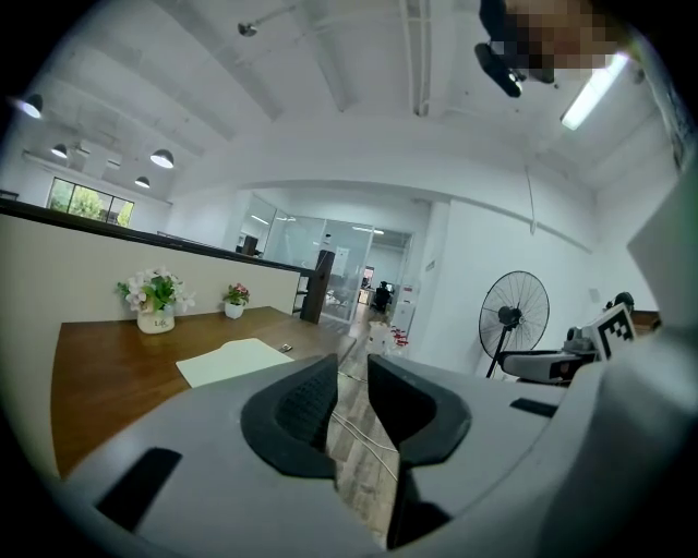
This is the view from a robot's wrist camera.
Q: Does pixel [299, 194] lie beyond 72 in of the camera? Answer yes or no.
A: yes
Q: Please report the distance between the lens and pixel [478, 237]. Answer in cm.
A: about 143.6 cm
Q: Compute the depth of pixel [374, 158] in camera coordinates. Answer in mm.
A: about 1765 mm
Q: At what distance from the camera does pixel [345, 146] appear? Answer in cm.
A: about 190.3 cm
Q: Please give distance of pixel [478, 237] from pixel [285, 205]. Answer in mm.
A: about 4352 mm
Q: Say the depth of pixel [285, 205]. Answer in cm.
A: about 406.1 cm
